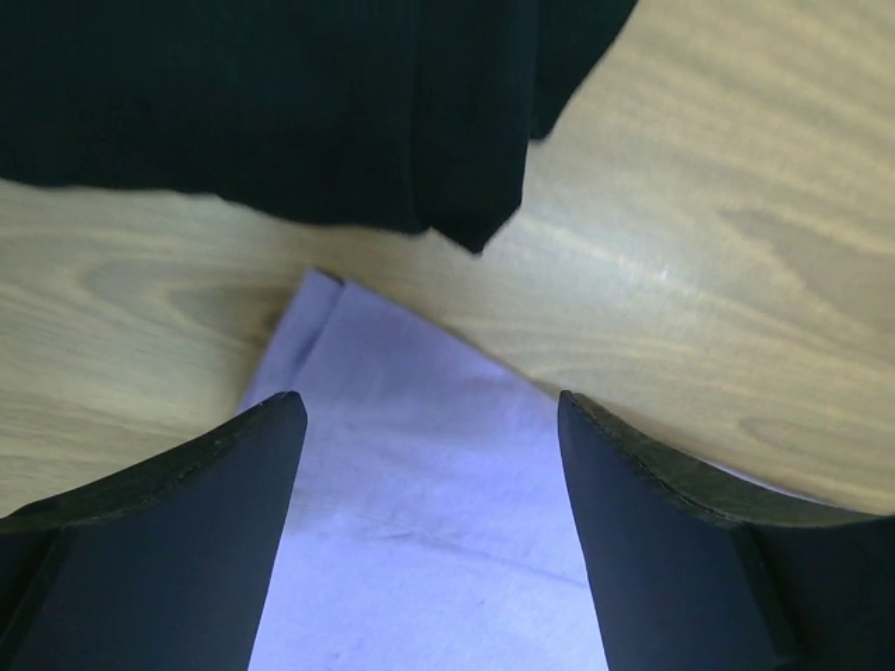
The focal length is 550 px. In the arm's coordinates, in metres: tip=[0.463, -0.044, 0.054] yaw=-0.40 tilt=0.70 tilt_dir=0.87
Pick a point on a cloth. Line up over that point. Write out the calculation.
Cloth: pixel (386, 115)
Where the gripper would land: (409, 370)
Error right in the image ≈ -0.011 m
Error up in the image ≈ 0.070 m
Image right, in the arm's axes = (cos(yaw), sin(yaw)) = (cos(-0.40), sin(-0.40)) = (0.921, -0.389)
Image up, in the arm's axes = (-sin(yaw), cos(yaw)) = (0.389, 0.921)
Move = error right · image right + error up · image up = -0.011 · (0.921, -0.389) + 0.070 · (0.389, 0.921) = (0.017, 0.069) m
Target = tip + move = (0.463, -0.044) + (0.017, 0.069) = (0.480, 0.025) m
Distance to move = √(0.017² + 0.069²) = 0.071 m
Lined up already (within 0.02 m)? 0.071 ≥ 0.02, so no
